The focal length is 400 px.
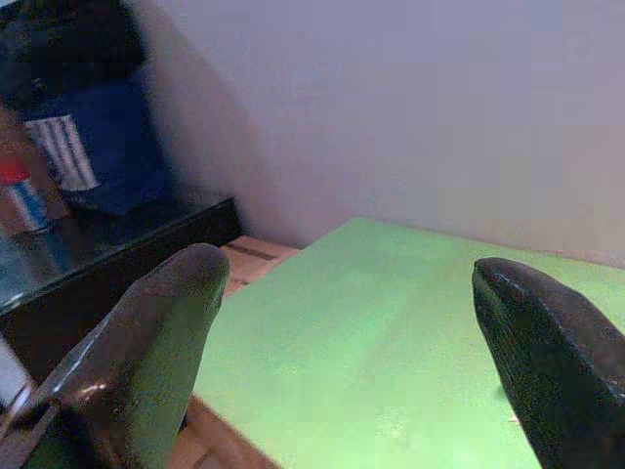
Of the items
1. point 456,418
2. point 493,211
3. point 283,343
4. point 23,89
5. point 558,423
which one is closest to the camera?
point 558,423

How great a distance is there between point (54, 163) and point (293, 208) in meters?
0.55

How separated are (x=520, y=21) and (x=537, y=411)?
1.627 feet

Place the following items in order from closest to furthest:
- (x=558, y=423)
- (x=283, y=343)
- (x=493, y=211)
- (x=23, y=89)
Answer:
(x=558, y=423) → (x=283, y=343) → (x=493, y=211) → (x=23, y=89)

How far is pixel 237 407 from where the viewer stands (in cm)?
38.4

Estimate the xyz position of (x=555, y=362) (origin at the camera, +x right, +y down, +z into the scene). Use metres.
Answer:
(0.042, 0.022, 0.069)

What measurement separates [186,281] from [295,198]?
0.73 meters

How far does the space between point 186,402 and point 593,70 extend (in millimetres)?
517

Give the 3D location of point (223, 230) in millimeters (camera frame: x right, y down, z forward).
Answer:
(-208, -15, 900)

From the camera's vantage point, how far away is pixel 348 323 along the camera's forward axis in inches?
18.65

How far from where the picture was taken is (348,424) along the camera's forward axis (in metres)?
0.35

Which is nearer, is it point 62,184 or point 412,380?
point 412,380

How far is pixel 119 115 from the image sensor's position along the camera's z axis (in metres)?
0.88

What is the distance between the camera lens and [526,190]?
520mm

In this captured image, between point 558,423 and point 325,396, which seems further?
point 325,396

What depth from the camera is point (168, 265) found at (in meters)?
0.09

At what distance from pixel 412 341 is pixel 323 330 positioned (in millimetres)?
103

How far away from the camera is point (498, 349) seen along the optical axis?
0.09m

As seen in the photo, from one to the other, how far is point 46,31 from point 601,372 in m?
1.00

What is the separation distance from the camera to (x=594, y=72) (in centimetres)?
42.1

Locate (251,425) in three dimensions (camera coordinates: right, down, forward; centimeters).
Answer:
(-5.8, 17.4, 36.5)

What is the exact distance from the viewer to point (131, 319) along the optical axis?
0.219 feet

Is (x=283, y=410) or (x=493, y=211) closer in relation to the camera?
(x=283, y=410)
